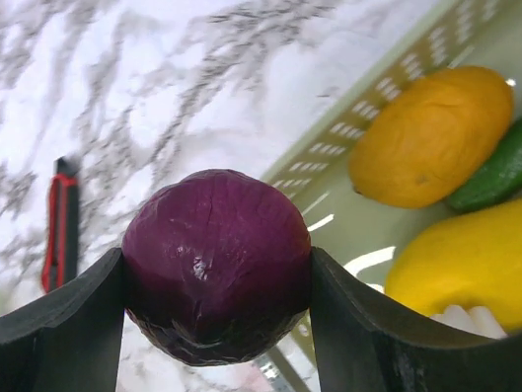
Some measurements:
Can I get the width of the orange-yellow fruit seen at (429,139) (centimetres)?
5.3 centimeters.
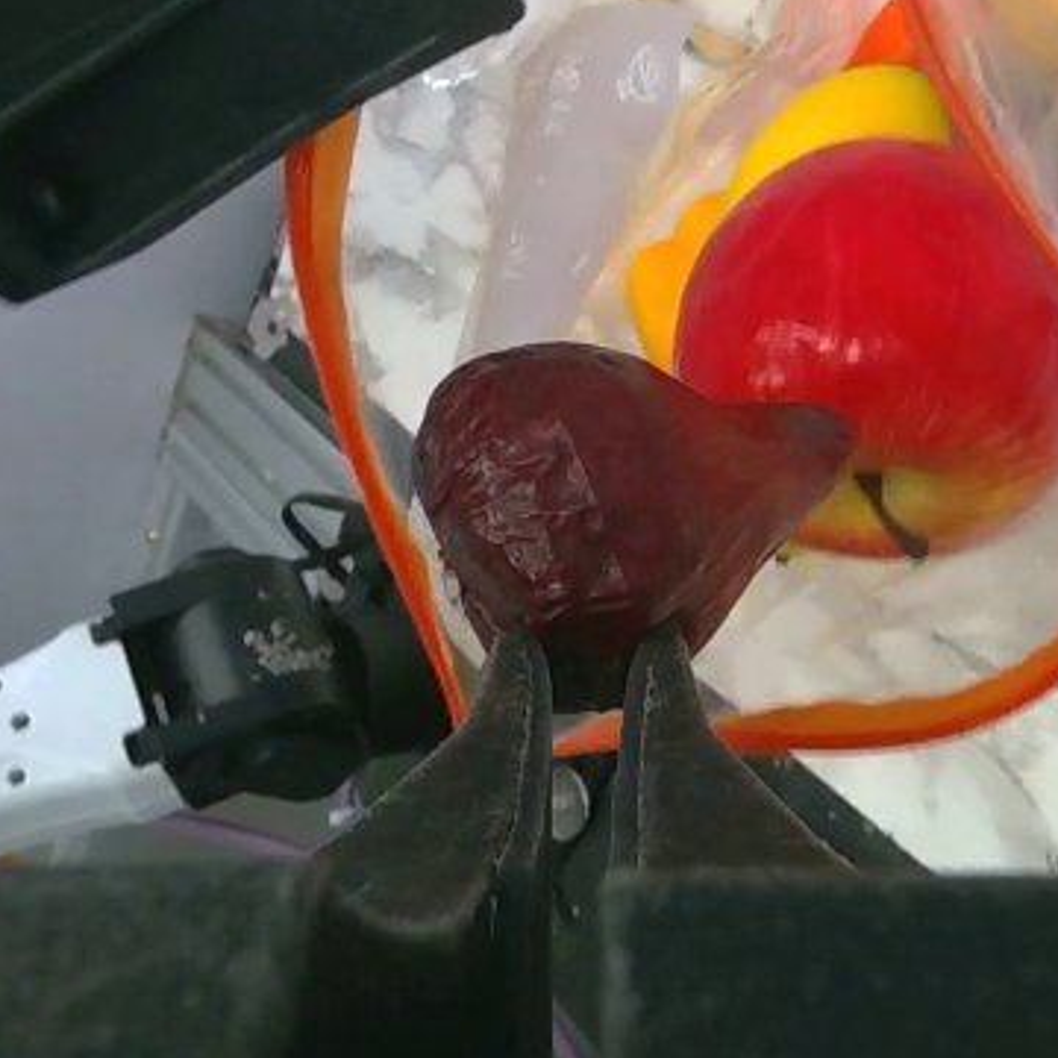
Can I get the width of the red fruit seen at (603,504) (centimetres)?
4.4 centimeters.
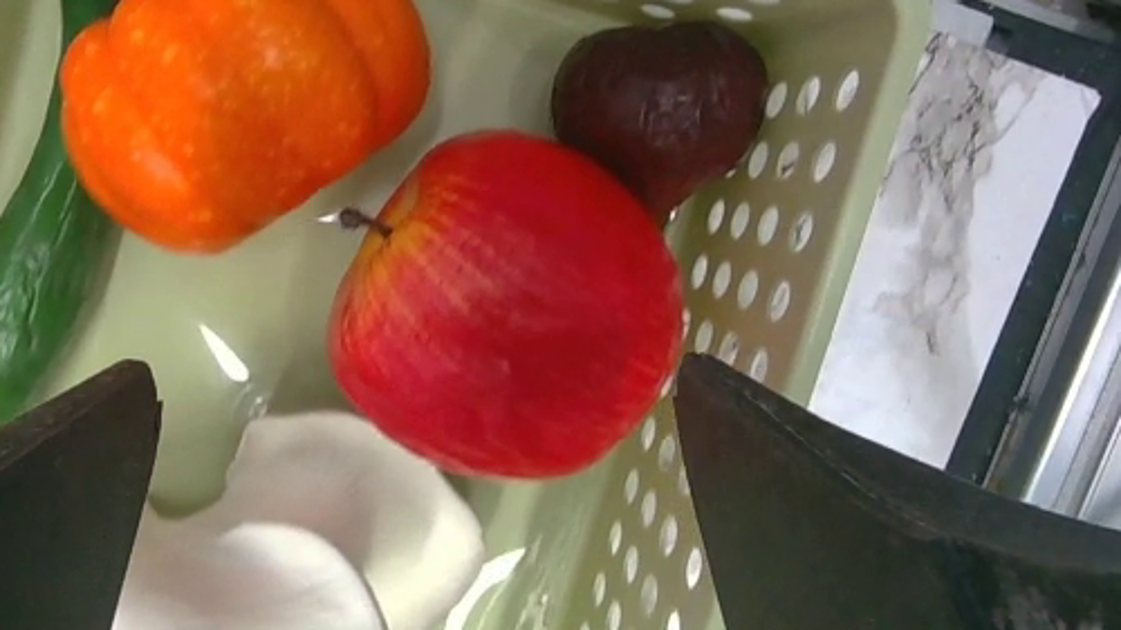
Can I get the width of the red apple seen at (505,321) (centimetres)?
7.5 centimeters.
